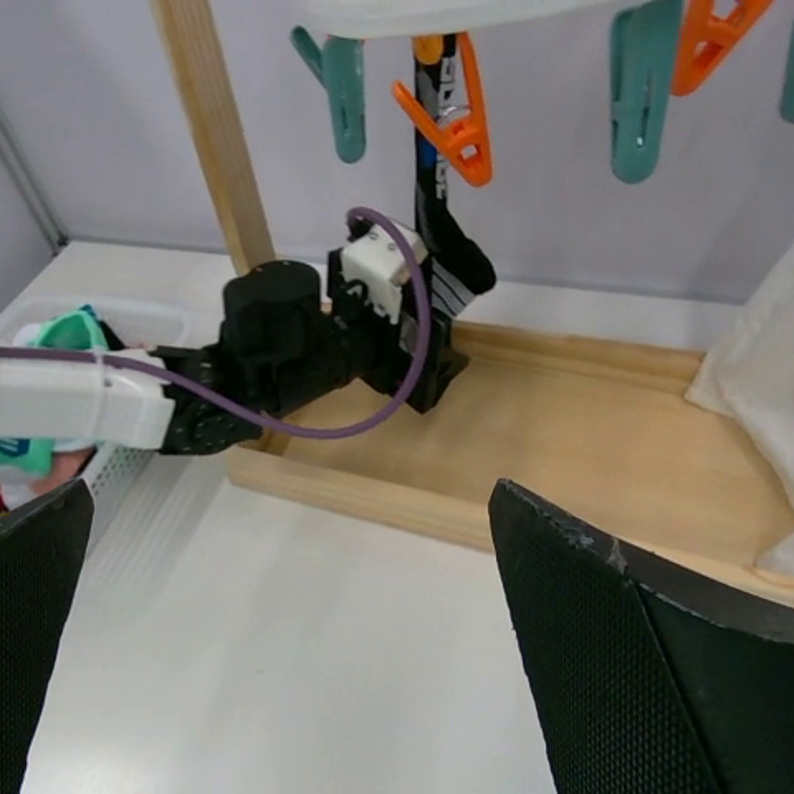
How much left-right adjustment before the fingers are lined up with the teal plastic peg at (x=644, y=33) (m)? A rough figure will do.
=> 0.11 m right.
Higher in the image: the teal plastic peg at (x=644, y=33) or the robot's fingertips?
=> The teal plastic peg at (x=644, y=33).
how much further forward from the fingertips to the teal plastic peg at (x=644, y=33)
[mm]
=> 141 mm.
